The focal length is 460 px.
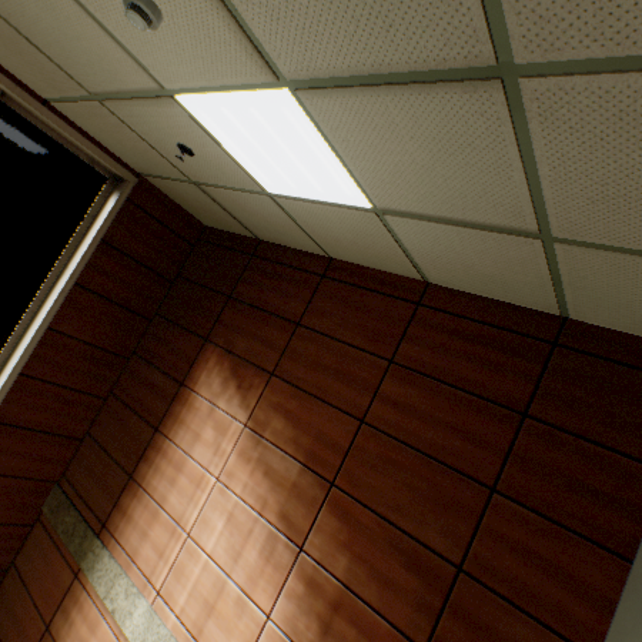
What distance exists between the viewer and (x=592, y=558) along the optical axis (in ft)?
8.07

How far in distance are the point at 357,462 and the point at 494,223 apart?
193 centimetres

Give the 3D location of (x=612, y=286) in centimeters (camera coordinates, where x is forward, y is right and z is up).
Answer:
(234, 148, 18)

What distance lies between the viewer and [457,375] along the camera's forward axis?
320cm

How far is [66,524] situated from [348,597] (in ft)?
10.5

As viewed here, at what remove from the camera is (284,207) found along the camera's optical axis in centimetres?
354

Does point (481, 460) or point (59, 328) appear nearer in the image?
point (481, 460)

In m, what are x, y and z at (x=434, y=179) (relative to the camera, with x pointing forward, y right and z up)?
(2.19, 0.54, 0.68)

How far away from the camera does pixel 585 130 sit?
1506mm

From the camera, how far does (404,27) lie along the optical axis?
1.46 meters

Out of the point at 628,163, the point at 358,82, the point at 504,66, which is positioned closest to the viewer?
the point at 504,66

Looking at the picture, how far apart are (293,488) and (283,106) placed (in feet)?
8.75

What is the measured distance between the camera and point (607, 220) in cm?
188

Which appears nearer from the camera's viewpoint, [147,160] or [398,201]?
[398,201]

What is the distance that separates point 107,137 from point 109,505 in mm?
3461

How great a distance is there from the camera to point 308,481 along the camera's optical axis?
11.4 ft

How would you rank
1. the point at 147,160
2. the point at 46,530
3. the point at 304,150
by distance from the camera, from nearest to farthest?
the point at 304,150 → the point at 147,160 → the point at 46,530

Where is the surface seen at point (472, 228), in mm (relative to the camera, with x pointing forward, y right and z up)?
(2468, 817, 498)

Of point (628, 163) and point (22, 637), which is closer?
point (628, 163)

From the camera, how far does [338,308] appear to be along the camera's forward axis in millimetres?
3953

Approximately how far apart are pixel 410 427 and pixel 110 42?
2967 millimetres

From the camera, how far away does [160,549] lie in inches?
154

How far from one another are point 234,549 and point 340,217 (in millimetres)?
2653
